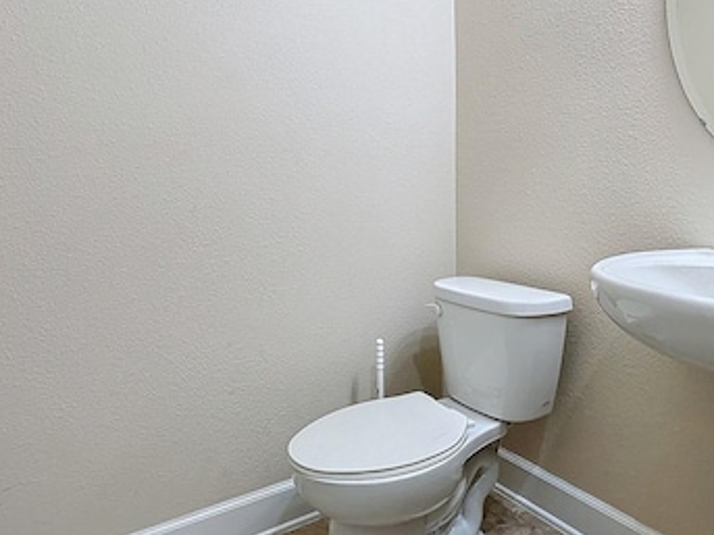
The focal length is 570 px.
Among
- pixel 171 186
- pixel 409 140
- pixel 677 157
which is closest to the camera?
pixel 677 157

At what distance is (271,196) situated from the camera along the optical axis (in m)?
1.60

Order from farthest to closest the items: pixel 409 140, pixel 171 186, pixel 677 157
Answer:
pixel 409 140, pixel 171 186, pixel 677 157

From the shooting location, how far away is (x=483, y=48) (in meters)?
1.73

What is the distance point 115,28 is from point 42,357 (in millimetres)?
779

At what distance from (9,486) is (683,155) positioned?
1.69 meters

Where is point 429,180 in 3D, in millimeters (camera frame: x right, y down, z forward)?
(250, -301, 1866)

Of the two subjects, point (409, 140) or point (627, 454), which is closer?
point (627, 454)

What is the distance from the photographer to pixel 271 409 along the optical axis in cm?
170

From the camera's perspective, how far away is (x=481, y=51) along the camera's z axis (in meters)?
1.74

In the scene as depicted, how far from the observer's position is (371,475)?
125 centimetres

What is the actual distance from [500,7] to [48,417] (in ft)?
5.36

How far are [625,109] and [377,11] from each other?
811mm

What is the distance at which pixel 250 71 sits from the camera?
59.9 inches

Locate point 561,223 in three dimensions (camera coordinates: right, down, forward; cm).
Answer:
(58, -13, 156)

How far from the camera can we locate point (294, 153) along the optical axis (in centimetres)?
161

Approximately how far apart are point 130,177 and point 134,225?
117 millimetres

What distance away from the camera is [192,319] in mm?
1546

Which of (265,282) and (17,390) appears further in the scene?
(265,282)

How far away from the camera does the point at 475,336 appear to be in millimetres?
1563

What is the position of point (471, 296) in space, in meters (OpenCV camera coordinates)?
(0.32, 0.07, 1.54)

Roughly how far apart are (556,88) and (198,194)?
1023 millimetres
